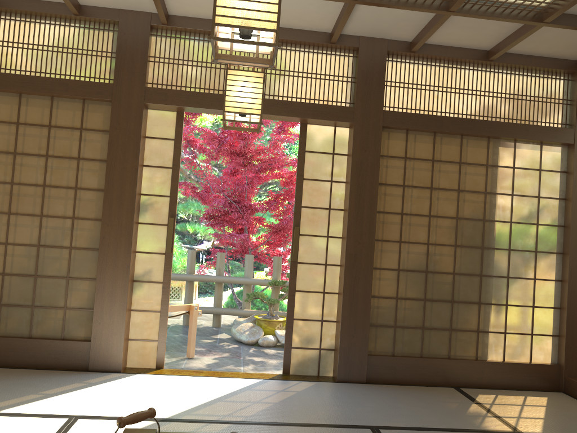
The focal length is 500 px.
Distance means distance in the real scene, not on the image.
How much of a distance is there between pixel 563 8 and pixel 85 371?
4466mm

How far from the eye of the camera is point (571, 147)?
457 centimetres

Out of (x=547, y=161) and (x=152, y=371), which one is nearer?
(x=152, y=371)

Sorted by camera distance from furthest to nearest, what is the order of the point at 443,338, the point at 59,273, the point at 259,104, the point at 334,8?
the point at 443,338 > the point at 59,273 > the point at 334,8 > the point at 259,104

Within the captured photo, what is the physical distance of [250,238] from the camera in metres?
8.57

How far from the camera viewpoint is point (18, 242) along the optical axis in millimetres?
4113

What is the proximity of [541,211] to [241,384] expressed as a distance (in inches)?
121

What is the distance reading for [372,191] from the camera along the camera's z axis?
4.33m

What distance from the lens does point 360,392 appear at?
3.97 metres

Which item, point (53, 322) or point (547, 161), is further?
point (547, 161)

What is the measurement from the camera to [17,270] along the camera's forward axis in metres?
4.10

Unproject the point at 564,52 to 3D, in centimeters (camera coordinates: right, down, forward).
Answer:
(244, -145, 442)

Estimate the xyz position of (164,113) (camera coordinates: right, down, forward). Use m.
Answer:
(-1.08, -0.90, 4.38)

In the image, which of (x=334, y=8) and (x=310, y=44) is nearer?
(x=334, y=8)

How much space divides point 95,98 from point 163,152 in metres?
0.69

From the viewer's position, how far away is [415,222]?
4.46 m

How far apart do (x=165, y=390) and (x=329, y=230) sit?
1.91 metres

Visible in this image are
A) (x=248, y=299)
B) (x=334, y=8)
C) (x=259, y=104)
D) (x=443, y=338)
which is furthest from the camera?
(x=248, y=299)

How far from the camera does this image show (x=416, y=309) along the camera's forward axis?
443cm

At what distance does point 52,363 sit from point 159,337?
2.81ft

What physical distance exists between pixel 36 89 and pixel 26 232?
1.17 metres

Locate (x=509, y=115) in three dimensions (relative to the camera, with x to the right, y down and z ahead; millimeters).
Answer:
(2027, -927, 4580)

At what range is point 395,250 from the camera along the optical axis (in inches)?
174
